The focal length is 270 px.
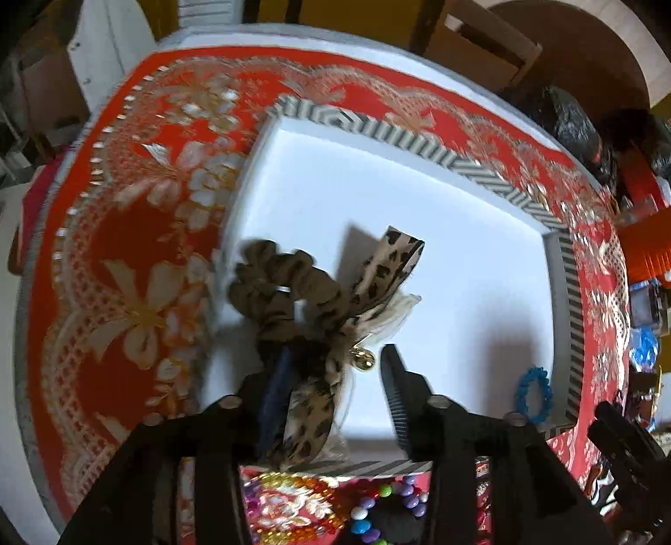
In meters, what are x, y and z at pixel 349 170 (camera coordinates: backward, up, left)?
(-0.196, 0.079, -0.011)

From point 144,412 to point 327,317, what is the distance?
12.9 centimetres

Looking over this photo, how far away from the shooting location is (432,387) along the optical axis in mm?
163

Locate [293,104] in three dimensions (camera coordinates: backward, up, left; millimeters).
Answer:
(-167, 125, 31)

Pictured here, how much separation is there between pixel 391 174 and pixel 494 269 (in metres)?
0.123

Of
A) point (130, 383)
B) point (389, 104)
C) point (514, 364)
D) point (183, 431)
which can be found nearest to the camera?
point (183, 431)

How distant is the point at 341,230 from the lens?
180 millimetres

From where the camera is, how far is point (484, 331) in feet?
0.616

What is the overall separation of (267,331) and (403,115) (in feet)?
0.836

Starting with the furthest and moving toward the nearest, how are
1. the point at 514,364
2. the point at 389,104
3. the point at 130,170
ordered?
1. the point at 389,104
2. the point at 514,364
3. the point at 130,170

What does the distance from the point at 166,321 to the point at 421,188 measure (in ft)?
0.706

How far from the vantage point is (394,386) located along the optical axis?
0.087 meters

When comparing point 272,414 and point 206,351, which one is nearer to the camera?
point 272,414

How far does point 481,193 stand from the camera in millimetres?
222

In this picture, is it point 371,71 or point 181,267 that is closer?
point 181,267

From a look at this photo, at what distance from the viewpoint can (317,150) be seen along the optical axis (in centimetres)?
19.5

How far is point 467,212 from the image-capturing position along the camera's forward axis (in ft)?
0.718

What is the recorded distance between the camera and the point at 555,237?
23.9 centimetres

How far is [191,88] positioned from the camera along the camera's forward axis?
0.192 m

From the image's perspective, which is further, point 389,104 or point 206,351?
point 389,104

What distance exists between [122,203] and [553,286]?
1.384ft

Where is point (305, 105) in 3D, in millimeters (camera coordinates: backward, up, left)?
(-169, 123, 22)
